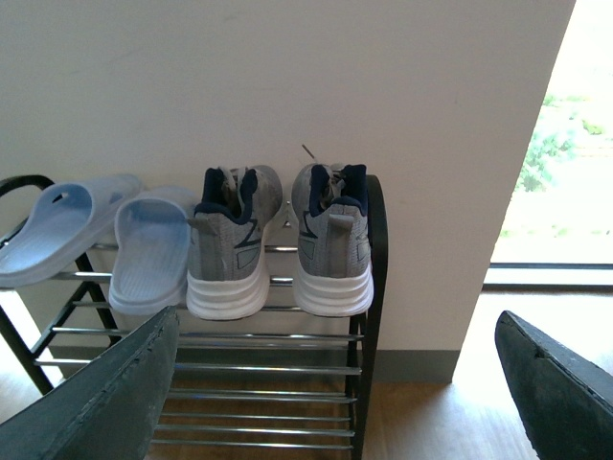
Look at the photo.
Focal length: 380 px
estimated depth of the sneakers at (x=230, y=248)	32.9 cm
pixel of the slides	(x=148, y=248)
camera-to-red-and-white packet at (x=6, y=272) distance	not in view
